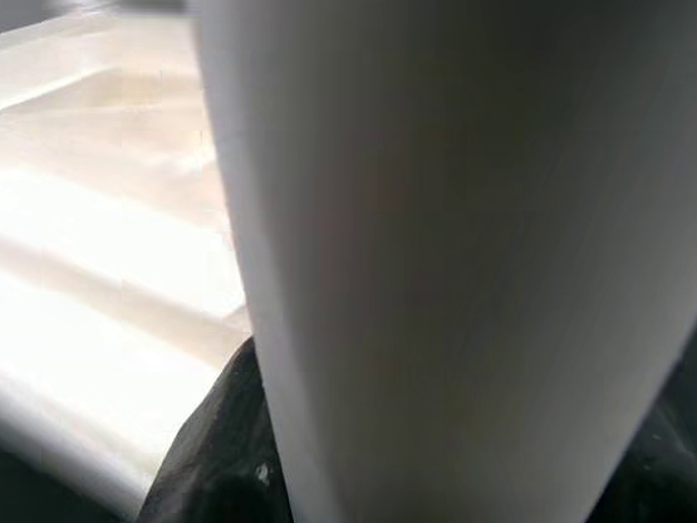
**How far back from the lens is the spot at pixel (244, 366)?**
Measured from the camera, the spot at pixel (244, 366) is 2.7 in away.

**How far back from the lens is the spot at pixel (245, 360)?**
Measured from the camera, the spot at pixel (245, 360) is 2.7 in away.

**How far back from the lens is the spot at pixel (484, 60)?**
Measured from the camera, the spot at pixel (484, 60) is 1.8 in away.

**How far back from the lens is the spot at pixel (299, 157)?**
Measured from the camera, the spot at pixel (299, 157) is 2.2 in away.

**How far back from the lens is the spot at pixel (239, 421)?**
Measured from the camera, the spot at pixel (239, 421) is 2.4 in away.

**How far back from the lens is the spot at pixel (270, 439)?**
Measured from the camera, the spot at pixel (270, 439) is 2.4 in away.

